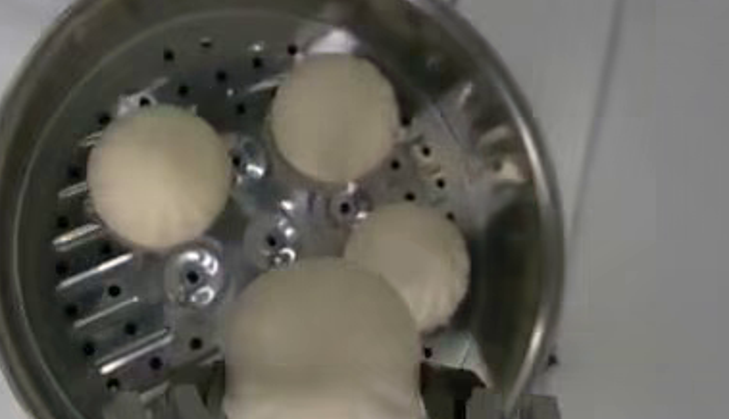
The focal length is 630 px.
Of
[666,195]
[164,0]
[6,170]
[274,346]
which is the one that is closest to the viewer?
[274,346]

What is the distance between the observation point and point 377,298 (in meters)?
0.23

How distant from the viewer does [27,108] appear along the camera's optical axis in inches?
11.05

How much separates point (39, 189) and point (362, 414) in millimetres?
212

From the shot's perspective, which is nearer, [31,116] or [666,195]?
[31,116]

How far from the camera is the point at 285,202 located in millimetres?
360

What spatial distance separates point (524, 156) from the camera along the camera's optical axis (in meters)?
0.34

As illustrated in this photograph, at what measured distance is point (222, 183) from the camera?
32.3 cm

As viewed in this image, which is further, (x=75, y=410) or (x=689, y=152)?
(x=689, y=152)

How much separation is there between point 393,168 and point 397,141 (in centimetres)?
1.6

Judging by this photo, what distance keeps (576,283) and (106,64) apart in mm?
435

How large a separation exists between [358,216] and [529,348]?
118 millimetres

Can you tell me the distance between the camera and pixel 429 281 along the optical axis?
1.117 feet

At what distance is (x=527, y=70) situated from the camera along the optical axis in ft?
2.05

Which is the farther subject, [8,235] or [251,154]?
[251,154]

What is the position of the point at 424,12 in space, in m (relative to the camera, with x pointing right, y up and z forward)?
(0.031, 0.105, 0.345)

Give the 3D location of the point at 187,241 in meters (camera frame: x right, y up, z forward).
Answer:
(-0.098, -0.018, 0.340)

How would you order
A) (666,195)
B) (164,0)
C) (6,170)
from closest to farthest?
(6,170)
(164,0)
(666,195)

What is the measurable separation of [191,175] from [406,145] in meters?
0.14

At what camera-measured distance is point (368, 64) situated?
35.4cm

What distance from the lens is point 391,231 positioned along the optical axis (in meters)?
0.35

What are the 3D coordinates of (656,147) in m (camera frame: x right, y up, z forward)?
(0.268, 0.057, 0.617)

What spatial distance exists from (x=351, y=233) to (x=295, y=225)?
33mm
